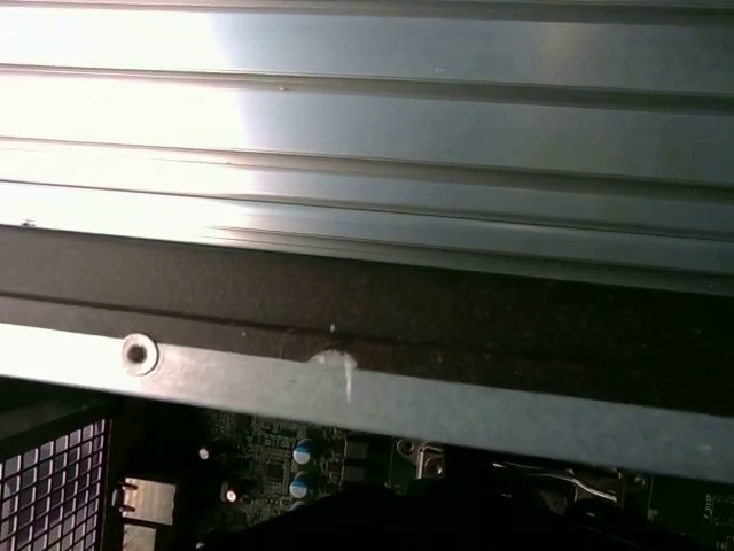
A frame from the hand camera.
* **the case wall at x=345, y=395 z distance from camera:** 50 mm
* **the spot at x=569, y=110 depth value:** 202 mm
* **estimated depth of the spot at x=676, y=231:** 205 mm
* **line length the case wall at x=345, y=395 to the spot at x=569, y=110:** 201 mm
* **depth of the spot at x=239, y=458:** 207 mm
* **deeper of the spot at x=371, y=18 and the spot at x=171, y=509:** the spot at x=371, y=18
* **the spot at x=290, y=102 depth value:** 220 mm
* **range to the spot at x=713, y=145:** 194 mm
